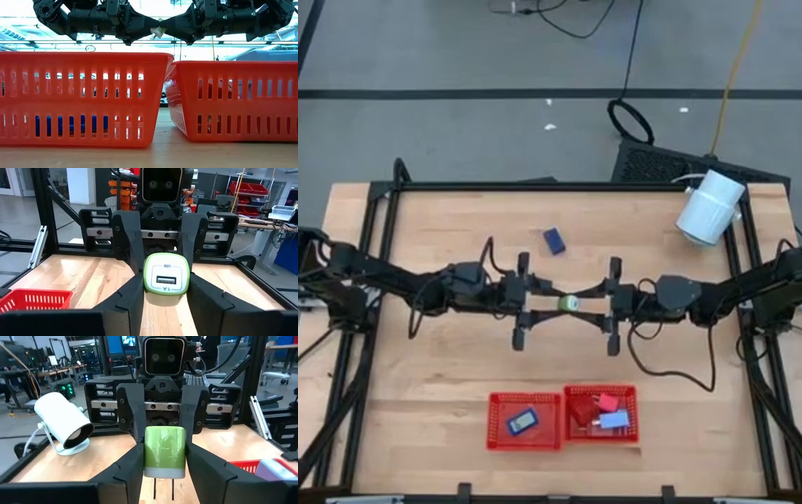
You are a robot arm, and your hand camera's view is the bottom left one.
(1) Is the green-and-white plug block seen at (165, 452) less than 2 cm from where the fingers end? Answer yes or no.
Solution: yes
